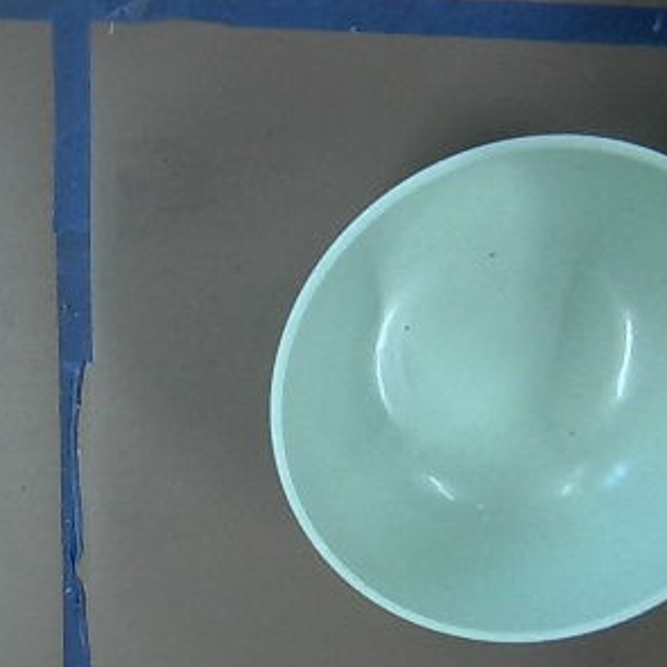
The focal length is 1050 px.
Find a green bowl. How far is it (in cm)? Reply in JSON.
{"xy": [539, 380], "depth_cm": 31.5}
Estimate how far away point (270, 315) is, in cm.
31.4
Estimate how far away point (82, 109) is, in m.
0.291
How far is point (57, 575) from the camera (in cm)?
34.3
